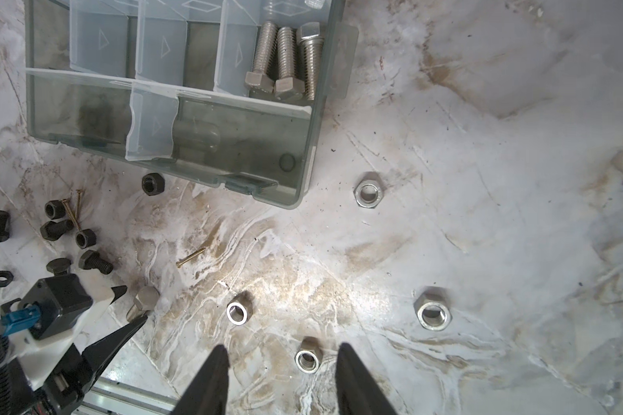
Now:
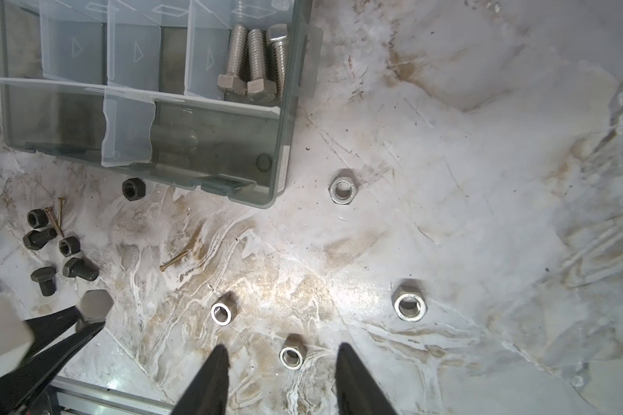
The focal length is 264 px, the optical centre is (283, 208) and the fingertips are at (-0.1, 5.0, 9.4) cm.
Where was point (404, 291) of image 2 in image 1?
[428, 299]
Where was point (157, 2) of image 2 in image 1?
out of view
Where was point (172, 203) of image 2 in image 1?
[191, 200]
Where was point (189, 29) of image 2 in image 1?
[222, 24]
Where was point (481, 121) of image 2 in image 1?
[517, 128]
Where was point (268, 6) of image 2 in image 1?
[301, 3]
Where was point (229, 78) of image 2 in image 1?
[257, 75]
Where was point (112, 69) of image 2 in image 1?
[140, 63]
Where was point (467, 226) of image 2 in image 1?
[497, 236]
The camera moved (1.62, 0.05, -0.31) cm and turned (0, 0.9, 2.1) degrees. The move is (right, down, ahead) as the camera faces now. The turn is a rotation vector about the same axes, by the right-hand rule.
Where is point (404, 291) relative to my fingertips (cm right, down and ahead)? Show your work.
Same point in image 1: (428, 299)
Lens distortion: small
Without the rotation = (428, 299) rotated by (0, -0.9, -2.1) degrees = (426, 293)
Disparity in x = 426 - 404 = 22 px
Pixels from centre = 426 - 283 = 143 px
Depth = (focal length * move right - pixels from centre * move ahead) / disparity = (264 * 1.62 - 143 * (-0.31)) / 22 = (427.68 - (-44.33)) / 22 = 472.01 / 22 = 21.5 cm
Right of the camera: about 9.8 cm
Down from the camera: about 6.3 cm
Offset = (right, down, depth) - fingertips = (9.8, 6.3, 21.5) - (-0.1, 5.0, 9.4) = (9.9, 1.3, 12.1) cm
If I closed now, would that point be between the fingertips? no
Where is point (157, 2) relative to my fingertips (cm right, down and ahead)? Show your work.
Same point in image 1: out of view, so can't triangulate
Depth by eye: about 19.7 cm
Right of the camera: about -9.4 cm
Down from the camera: about -14.5 cm
Offset = (right, down, depth) - fingertips = (-9.4, -14.5, 19.7) - (-0.1, 5.0, 9.4) = (-9.3, -19.5, 10.3) cm
If I closed now, would that point be between the fingertips? no
